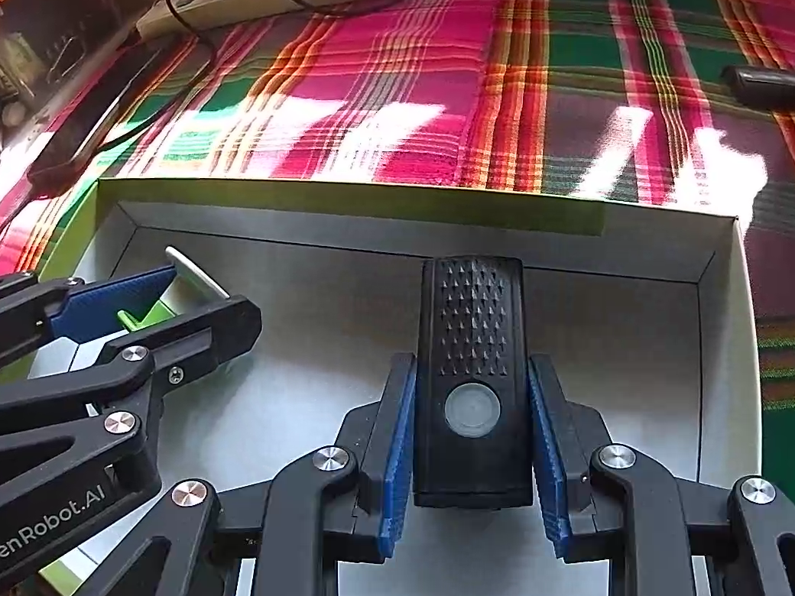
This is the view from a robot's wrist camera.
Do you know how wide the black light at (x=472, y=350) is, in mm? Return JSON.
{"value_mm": 27}

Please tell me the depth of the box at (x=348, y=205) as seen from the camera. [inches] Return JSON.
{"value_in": 5.5}

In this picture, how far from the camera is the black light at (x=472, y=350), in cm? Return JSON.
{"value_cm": 11.2}

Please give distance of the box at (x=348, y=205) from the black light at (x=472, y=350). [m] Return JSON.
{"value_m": 0.059}

